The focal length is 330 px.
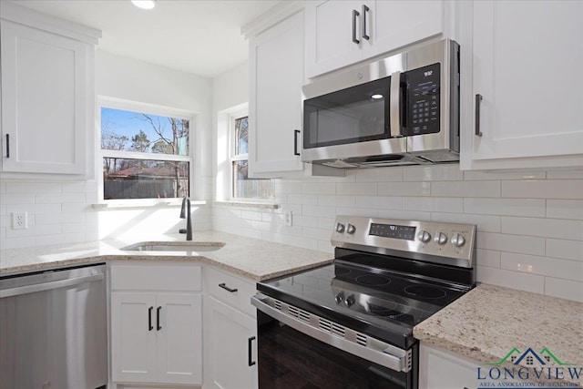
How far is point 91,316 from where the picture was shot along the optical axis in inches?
74.7

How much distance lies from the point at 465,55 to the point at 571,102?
36 cm

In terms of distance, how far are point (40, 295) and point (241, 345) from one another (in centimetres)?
111

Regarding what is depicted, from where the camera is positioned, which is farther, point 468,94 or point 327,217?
point 327,217

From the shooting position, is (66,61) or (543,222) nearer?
(543,222)

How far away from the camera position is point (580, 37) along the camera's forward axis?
3.04 ft

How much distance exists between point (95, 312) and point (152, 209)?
1.03 metres

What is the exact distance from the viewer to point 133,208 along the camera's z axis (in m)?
2.66

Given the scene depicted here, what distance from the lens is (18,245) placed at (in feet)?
7.02

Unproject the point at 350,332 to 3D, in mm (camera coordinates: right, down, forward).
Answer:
(189, 446, 1050)

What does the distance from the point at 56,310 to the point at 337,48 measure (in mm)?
2010

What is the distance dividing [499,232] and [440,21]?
86cm

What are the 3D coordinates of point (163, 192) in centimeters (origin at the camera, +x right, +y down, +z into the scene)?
(-115, -2, 293)

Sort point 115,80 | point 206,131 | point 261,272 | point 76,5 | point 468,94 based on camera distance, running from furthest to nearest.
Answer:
point 206,131, point 115,80, point 76,5, point 261,272, point 468,94

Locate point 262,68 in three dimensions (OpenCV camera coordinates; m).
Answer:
(-0.17, -0.77, 1.99)

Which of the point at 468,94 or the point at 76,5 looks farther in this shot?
the point at 76,5

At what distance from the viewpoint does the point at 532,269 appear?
126cm

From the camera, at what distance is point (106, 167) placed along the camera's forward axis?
2.62 metres

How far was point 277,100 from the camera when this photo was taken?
6.19ft

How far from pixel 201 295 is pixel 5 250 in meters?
1.33

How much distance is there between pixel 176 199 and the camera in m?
2.97

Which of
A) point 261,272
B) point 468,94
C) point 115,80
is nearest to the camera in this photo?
point 468,94

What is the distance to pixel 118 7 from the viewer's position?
1.90 metres
